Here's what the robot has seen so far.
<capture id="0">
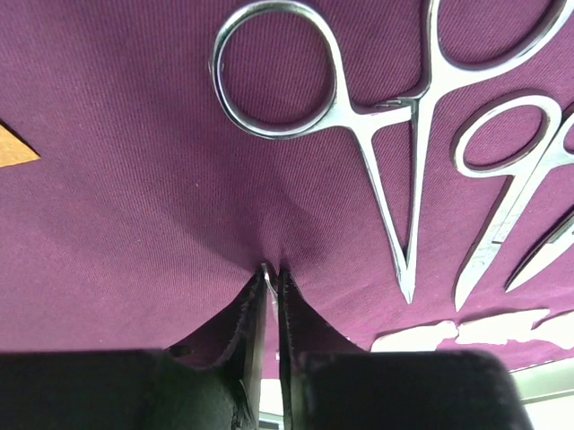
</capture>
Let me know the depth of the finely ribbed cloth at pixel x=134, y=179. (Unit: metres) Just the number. 0.092
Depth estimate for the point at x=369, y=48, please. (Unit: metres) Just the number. 0.068
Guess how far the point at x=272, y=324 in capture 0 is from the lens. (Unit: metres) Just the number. 0.090
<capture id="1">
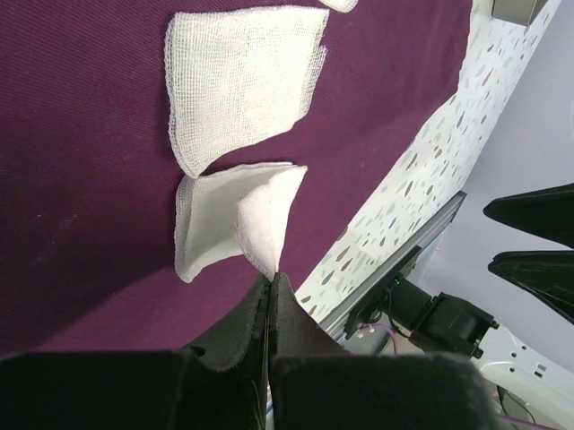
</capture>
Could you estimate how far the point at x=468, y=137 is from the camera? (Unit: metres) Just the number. 0.474
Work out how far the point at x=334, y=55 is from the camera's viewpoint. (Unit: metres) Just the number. 0.157
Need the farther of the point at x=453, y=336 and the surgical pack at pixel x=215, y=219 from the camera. point at x=453, y=336
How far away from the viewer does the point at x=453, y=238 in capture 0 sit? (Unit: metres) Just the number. 0.133
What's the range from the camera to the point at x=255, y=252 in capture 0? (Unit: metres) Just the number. 0.128
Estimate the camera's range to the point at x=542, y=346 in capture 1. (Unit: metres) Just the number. 0.726
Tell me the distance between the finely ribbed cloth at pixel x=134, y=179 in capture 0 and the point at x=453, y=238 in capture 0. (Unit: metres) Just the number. 0.112
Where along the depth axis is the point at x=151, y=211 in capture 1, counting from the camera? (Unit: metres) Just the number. 0.124
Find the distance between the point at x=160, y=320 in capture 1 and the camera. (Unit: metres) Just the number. 0.161
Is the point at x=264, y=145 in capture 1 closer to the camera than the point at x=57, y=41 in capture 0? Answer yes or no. No
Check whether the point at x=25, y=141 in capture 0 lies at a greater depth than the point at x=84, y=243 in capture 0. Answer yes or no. No
